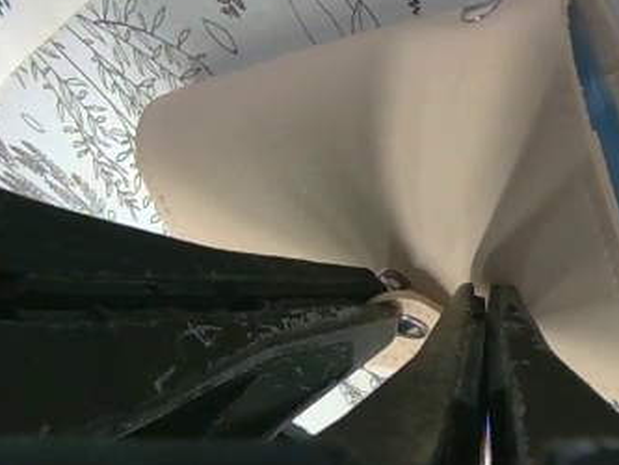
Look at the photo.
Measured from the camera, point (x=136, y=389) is 4.1 inches away.
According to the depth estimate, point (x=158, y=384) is 4.2 inches from the camera.
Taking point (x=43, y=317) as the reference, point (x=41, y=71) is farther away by 4.6 inches.
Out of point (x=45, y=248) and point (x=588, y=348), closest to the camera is point (x=45, y=248).
